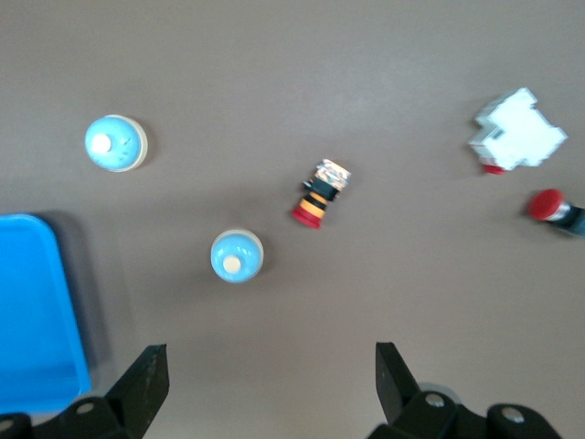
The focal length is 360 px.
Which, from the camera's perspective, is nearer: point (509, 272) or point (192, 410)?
point (509, 272)

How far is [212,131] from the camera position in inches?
16.13

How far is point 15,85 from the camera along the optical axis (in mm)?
403

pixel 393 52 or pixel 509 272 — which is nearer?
pixel 393 52

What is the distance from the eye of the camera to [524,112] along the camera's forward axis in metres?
0.37

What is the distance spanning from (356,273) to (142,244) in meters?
0.27

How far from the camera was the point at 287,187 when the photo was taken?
1.383ft

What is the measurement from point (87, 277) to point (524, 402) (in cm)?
60.5

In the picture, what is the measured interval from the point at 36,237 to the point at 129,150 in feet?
0.58

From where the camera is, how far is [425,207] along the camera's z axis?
1.387ft

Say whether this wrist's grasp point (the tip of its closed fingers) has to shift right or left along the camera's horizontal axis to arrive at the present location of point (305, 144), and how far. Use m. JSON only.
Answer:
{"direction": "right", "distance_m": 0.024}

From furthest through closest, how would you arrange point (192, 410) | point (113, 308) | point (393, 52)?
point (192, 410) → point (113, 308) → point (393, 52)

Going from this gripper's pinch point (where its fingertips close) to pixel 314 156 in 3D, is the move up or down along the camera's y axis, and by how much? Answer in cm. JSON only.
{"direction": "up", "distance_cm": 13.4}

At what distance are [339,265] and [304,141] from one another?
157 millimetres

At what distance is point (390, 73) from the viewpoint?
1.286ft

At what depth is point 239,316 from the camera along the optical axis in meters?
0.46

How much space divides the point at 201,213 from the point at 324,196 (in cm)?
15.2

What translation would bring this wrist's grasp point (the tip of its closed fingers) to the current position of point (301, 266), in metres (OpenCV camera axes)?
(0.019, -0.003, 0.278)

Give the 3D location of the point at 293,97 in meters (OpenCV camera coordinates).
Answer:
(-0.001, -0.140, 0.399)

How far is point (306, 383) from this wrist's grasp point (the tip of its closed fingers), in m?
0.35

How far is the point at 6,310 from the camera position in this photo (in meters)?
0.46

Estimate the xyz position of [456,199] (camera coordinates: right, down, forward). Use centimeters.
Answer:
(19.3, -2.5, 42.0)

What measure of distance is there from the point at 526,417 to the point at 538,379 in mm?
487

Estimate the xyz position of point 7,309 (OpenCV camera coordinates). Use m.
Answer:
(-0.374, 0.116, 0.457)

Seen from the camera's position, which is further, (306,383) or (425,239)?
(306,383)

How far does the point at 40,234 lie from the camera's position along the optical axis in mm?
407

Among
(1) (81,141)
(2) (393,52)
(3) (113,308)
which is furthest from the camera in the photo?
(3) (113,308)
